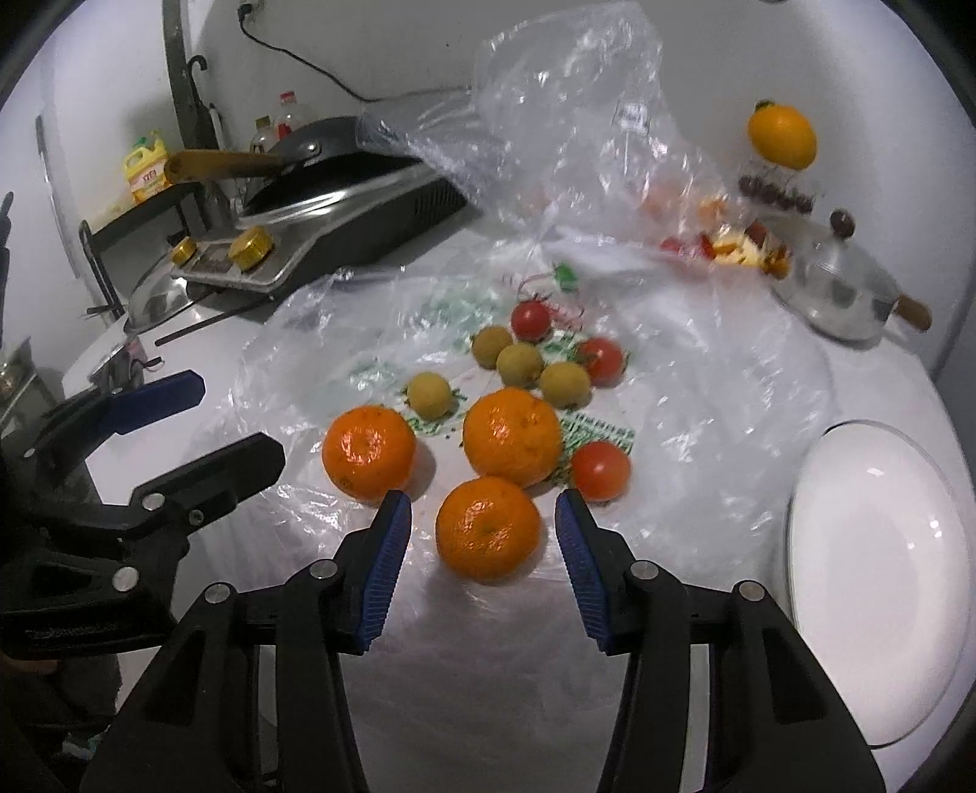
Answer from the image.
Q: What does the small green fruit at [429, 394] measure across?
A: Roughly 2.7cm
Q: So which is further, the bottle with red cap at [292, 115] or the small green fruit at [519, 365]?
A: The bottle with red cap
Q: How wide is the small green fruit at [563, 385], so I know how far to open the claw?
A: Roughly 2.8cm
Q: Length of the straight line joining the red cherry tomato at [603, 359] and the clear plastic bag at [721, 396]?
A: Roughly 7.0cm
